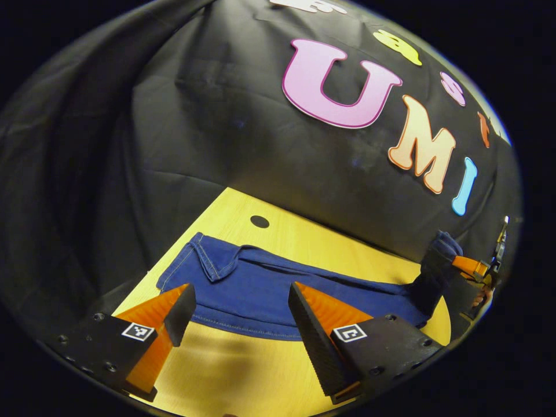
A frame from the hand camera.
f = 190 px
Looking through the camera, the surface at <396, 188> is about 48.4 centimeters away.
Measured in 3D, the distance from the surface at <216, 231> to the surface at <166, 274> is 17.2 centimeters.
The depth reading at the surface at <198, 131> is 45.6 centimeters.
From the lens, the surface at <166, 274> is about 23.0 centimeters away.
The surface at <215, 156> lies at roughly 50.5 centimeters from the camera.
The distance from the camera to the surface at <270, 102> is 40.9 centimeters.
